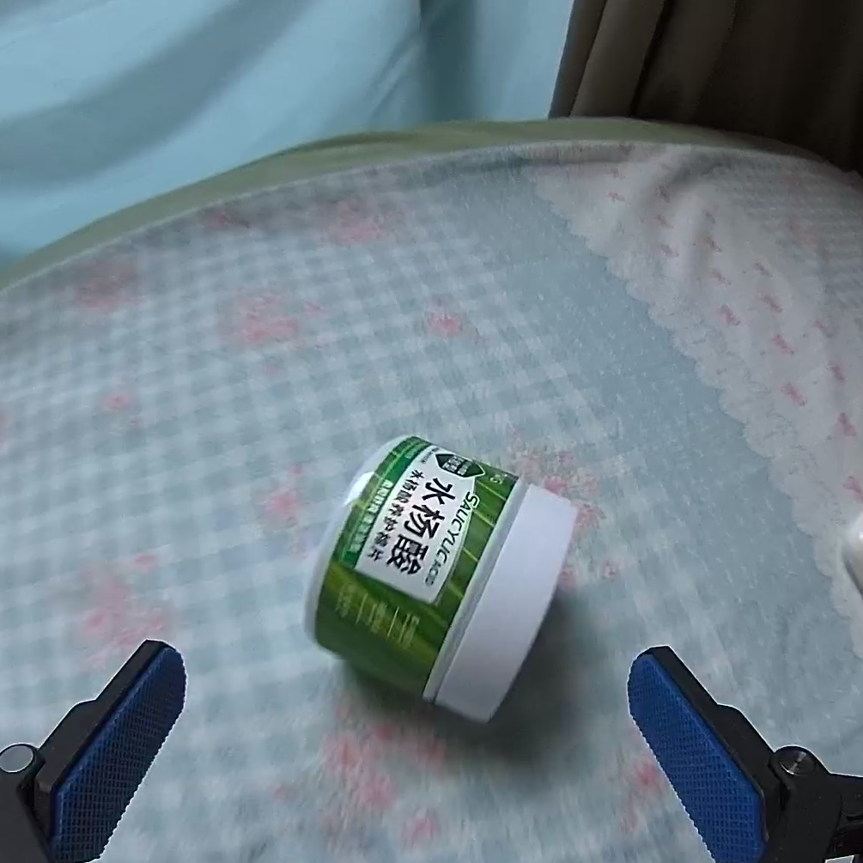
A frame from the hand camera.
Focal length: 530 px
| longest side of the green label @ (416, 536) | 0.06 meters |
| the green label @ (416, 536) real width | 0.03 meters |
